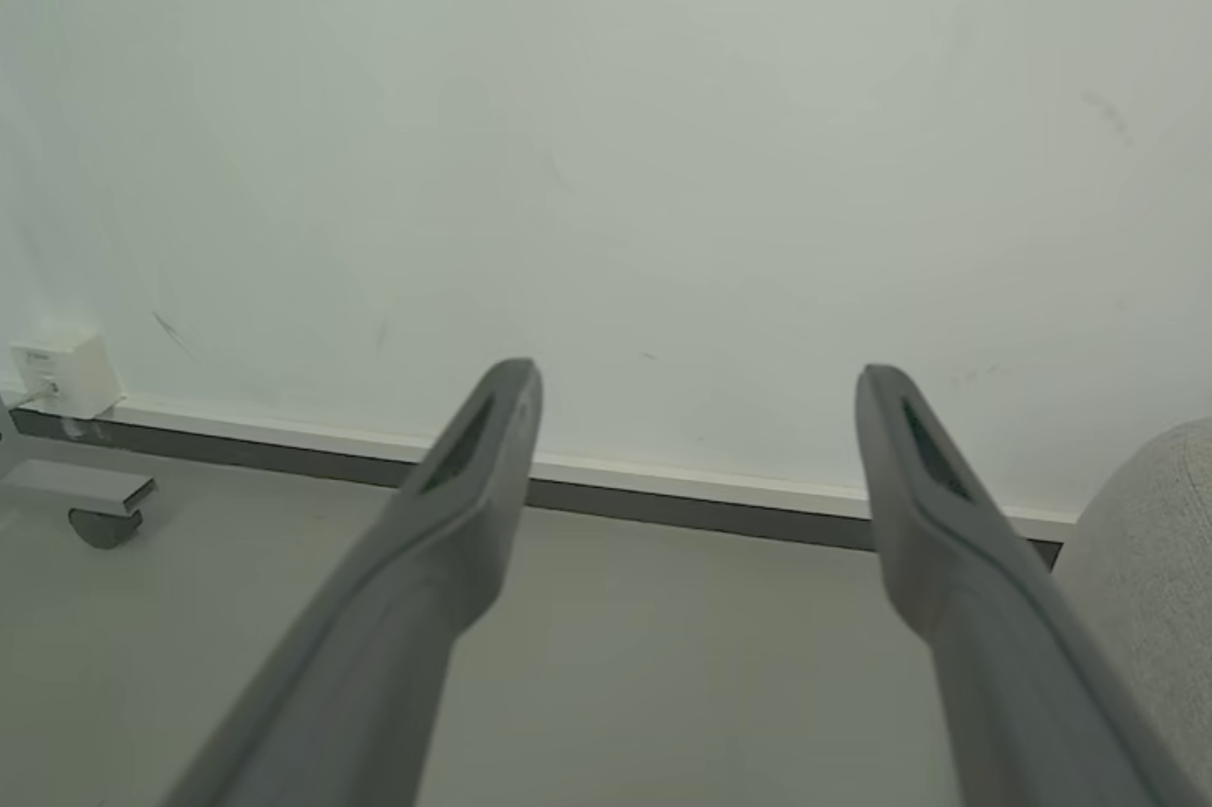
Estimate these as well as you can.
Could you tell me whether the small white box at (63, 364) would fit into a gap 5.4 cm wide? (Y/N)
N.
